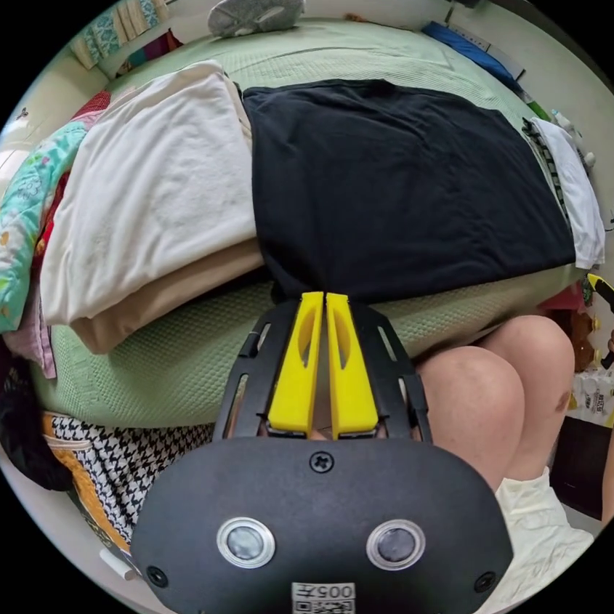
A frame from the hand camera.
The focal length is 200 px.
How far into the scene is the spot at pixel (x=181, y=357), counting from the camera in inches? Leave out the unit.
9.5
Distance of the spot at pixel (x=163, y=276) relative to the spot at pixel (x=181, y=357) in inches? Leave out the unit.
4.5
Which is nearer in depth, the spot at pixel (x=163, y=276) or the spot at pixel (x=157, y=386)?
spot at pixel (x=163, y=276)
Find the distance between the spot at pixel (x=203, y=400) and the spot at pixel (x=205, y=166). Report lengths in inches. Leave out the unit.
11.6
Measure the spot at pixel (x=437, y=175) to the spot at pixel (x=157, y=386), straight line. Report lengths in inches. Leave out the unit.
21.1
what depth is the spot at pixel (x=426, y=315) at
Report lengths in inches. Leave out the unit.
9.7
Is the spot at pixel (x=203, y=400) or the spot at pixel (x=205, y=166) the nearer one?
spot at pixel (x=205, y=166)
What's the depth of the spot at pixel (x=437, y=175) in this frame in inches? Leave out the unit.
9.5
